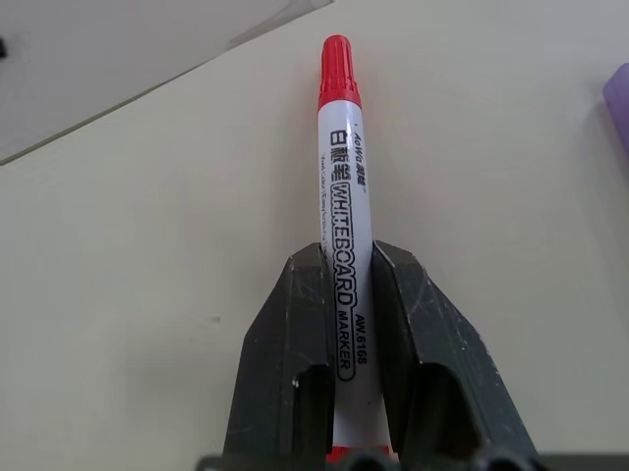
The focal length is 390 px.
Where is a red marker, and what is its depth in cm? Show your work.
Position in the image: (341, 226)
Edge pixels: (321, 248), (372, 244)
Span in pixels = √((372 - 321)² + (248 - 244)²) = 51 px
Real span ≈ 1.2 cm
Distance from the camera = focal length × real span / span in pixels = 390 × 1.2 / 51 = 9.2 cm
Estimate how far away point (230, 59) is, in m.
0.146
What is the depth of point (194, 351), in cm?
9.9
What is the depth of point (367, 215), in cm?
9.6
